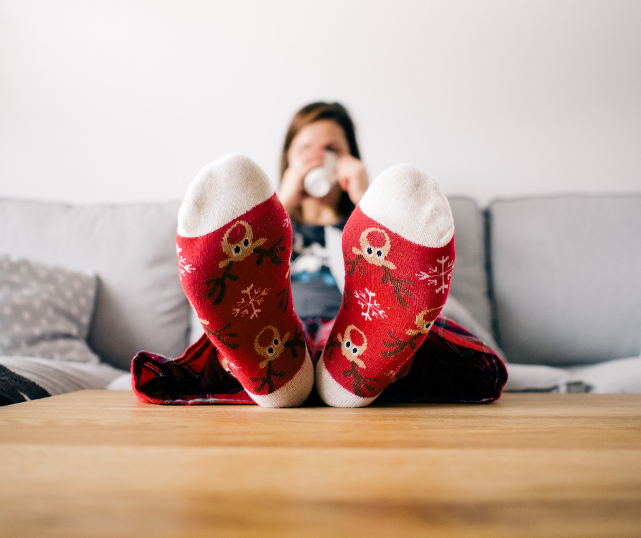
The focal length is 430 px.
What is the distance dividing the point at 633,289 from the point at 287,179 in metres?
0.82

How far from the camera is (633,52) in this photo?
128 cm

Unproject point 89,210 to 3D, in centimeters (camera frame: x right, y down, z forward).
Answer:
(-57, -14, 105)

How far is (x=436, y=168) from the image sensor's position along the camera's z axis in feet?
4.24

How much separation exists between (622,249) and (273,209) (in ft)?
3.13

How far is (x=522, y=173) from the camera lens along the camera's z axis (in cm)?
130

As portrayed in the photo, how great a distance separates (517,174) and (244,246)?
1155mm

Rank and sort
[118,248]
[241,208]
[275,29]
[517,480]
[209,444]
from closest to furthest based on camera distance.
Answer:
[517,480]
[209,444]
[241,208]
[118,248]
[275,29]

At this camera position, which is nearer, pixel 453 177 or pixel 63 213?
pixel 63 213

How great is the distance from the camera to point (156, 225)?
3.35 ft

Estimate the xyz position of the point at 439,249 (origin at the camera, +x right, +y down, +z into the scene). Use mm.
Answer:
(109, -18, 393)

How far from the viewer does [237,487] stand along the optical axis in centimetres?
21

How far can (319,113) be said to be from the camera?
109cm

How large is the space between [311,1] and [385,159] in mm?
514

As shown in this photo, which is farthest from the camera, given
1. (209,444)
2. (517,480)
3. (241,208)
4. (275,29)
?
(275,29)

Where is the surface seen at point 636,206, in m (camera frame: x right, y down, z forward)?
(0.77, -0.15, 1.04)

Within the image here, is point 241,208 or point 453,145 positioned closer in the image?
point 241,208

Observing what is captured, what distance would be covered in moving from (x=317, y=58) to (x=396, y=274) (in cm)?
109

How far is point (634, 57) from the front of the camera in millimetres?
1286

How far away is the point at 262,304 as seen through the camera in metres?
0.42

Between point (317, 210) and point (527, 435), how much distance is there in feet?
2.46

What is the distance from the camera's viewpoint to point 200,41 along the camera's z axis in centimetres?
128

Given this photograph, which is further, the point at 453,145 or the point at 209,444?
the point at 453,145
